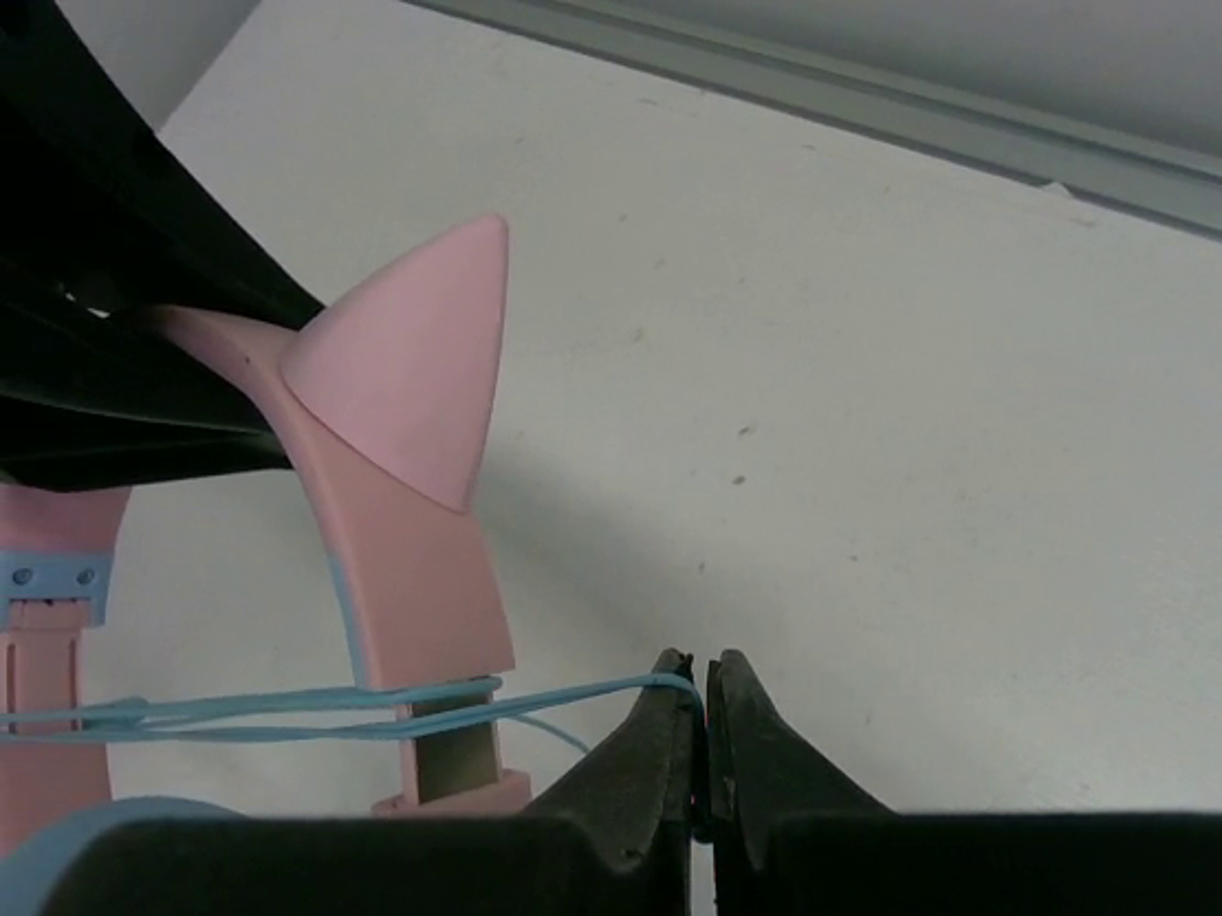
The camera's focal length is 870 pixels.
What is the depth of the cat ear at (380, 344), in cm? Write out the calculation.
True size ~ 3.4 cm
Opposite edges: (302, 330), (497, 367)
Size in the image = sqrt((497 - 302)**2 + (367 - 330)**2) = 198 px
Distance from the camera = focal length * true size / size in the image = 870 * 3.4 / 198 = 14.9 cm
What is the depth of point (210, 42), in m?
0.711
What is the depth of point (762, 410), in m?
0.437
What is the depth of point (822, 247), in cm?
45.9
